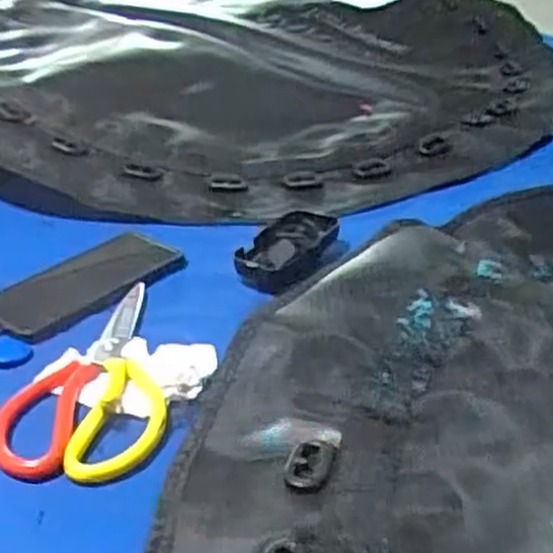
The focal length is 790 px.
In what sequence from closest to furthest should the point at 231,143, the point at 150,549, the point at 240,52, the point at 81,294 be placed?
1. the point at 150,549
2. the point at 81,294
3. the point at 231,143
4. the point at 240,52

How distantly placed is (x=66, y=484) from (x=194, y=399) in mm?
102

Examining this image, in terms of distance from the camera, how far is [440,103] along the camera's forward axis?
0.97 m

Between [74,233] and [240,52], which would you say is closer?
[74,233]

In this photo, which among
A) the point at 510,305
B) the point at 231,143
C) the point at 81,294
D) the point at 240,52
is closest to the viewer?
the point at 510,305

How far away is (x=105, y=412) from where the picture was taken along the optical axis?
1.682 ft

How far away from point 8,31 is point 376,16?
548 millimetres

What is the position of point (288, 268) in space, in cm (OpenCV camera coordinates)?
(0.9, -0.6, 64.8)

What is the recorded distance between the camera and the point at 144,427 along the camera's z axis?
1.674 ft

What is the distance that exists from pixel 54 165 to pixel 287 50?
1.496ft

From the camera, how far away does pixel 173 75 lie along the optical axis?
1020 millimetres

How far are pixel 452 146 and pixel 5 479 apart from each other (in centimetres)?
60.5

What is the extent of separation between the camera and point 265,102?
959 millimetres

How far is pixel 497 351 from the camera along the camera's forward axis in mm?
526

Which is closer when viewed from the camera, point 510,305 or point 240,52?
point 510,305

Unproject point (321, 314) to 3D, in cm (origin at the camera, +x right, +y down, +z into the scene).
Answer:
(3.3, 2.8, 58.4)

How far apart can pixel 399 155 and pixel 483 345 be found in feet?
1.28

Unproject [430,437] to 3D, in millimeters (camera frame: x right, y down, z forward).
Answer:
(92, 96, 474)

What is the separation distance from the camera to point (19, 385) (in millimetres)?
559

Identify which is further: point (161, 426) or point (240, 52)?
point (240, 52)

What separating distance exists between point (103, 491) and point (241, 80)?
67.1 centimetres

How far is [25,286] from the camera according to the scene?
66.7cm

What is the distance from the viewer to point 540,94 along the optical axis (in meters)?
1.03
